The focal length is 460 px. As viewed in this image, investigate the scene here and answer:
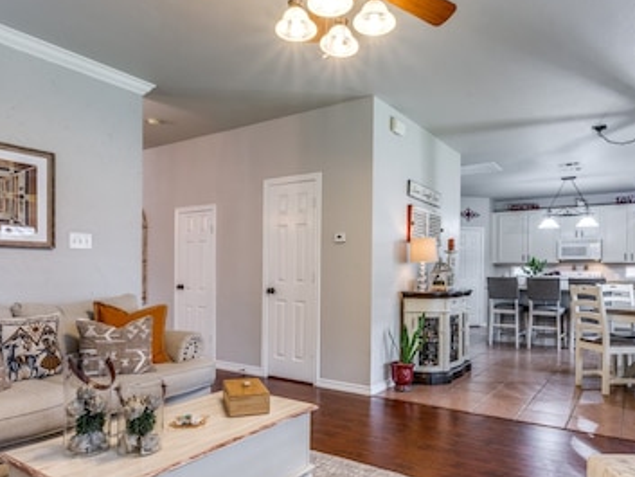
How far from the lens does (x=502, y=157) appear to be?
19.7ft

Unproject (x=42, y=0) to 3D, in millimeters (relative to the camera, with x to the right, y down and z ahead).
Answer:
(-1556, -1336, 2859)

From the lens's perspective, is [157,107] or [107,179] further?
[157,107]

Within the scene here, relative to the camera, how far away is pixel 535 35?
2.95 meters

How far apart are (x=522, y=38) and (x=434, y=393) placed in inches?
111

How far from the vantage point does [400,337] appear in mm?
4364

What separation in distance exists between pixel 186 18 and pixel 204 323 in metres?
3.19

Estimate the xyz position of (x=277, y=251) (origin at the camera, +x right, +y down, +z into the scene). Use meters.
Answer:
(-0.38, 0.15, 4.62)

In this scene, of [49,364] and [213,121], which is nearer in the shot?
[49,364]

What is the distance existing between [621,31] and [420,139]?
7.22 feet

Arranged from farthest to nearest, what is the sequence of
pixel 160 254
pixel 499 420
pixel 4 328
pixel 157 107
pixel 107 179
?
1. pixel 160 254
2. pixel 157 107
3. pixel 107 179
4. pixel 499 420
5. pixel 4 328

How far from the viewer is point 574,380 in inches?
168

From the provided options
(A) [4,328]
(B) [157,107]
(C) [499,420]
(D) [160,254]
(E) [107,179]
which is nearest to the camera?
(A) [4,328]

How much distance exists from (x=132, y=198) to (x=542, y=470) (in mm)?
3511

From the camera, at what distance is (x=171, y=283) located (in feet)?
18.1

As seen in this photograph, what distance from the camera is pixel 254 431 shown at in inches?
71.9

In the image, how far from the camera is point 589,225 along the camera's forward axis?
7518 mm

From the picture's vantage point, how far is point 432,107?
4.29m

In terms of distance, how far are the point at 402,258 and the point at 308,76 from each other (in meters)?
1.88

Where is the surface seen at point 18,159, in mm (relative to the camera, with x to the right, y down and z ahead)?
(-1951, -502, 3227)

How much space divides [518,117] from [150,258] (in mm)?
4426

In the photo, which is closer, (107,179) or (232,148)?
(107,179)

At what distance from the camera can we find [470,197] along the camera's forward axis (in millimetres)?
8916
